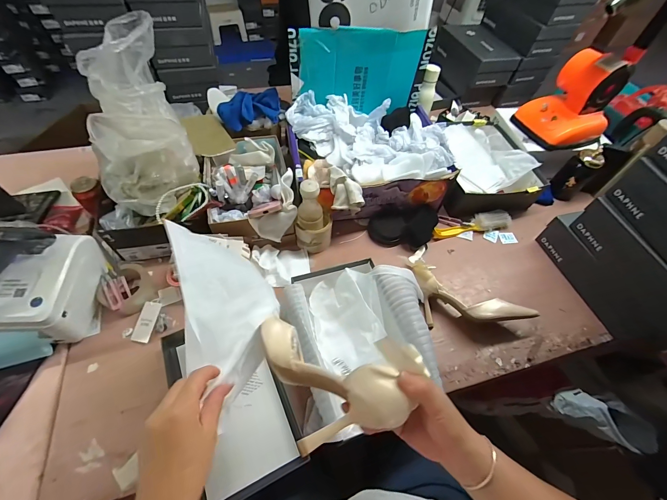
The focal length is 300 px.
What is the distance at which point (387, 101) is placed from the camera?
765 mm

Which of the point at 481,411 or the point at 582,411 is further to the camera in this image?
the point at 481,411

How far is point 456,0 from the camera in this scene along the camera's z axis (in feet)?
6.932

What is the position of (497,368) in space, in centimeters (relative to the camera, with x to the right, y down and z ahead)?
(33.4, 24.1, 61.2)

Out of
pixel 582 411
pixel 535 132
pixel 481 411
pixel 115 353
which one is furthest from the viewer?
pixel 481 411

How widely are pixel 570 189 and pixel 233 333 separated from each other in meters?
0.999

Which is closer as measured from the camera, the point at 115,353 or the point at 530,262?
the point at 115,353

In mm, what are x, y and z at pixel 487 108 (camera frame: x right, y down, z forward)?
(568, -524, 1114)

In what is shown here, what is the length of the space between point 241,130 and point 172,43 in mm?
283

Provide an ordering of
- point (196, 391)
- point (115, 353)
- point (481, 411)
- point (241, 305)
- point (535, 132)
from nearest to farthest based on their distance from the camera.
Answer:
1. point (196, 391)
2. point (241, 305)
3. point (115, 353)
4. point (535, 132)
5. point (481, 411)

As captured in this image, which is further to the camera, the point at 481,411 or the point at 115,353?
the point at 481,411

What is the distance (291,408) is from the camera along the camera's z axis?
53.2cm

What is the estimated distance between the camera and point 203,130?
2.564 ft

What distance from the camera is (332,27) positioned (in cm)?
68.3

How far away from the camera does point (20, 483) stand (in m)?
0.462

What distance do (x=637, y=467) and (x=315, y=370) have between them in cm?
101.5

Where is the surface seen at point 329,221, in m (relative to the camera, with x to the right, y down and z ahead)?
(-0.009, -0.069, 0.715)

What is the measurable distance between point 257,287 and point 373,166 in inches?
16.85

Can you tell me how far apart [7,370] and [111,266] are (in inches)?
9.45

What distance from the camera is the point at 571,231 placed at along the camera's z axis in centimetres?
71.7

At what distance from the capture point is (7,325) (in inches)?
20.06

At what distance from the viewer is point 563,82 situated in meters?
0.872

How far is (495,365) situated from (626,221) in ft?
1.299
